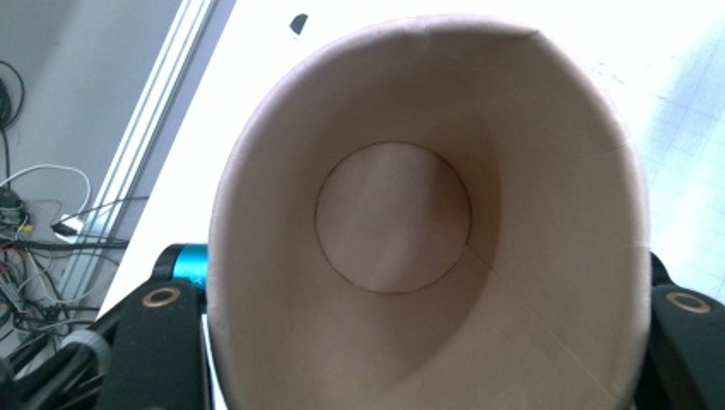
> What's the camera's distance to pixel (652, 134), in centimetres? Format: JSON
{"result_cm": 35.8}
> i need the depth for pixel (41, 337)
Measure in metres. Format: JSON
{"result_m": 1.048}
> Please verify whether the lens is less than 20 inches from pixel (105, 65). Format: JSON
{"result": false}
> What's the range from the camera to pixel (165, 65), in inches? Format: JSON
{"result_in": 42.9}
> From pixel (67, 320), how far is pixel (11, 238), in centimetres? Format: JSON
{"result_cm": 29.8}
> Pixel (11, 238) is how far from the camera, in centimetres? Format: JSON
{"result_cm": 108.9}
